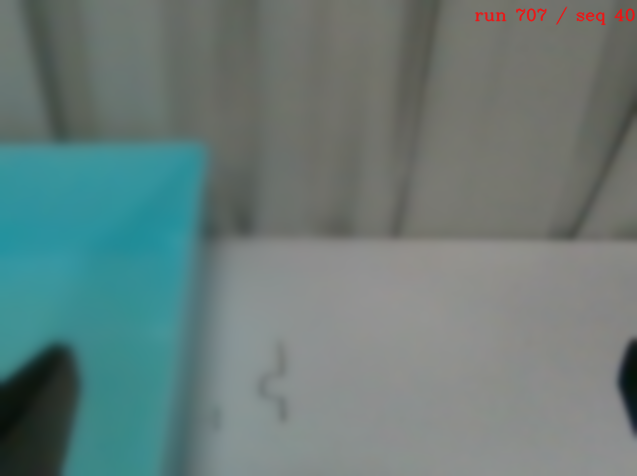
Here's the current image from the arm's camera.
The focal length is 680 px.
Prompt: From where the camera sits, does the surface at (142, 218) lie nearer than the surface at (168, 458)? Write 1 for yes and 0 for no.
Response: 0

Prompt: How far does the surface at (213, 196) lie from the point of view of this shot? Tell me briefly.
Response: 22.5 inches.

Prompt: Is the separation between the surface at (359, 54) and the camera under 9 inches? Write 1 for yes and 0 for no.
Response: 0

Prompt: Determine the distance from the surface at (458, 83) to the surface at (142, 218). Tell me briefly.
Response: Around 10.4 inches.

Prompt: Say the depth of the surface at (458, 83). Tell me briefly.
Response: Roughly 19.8 inches.

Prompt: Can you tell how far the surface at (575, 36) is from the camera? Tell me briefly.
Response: 18.9 inches or so.

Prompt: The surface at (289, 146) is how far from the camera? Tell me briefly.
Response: The depth is 21.0 inches.

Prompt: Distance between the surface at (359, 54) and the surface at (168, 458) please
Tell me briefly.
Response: It's about 12.4 inches.

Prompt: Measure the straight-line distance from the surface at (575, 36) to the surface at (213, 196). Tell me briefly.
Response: Close to 12.0 inches.

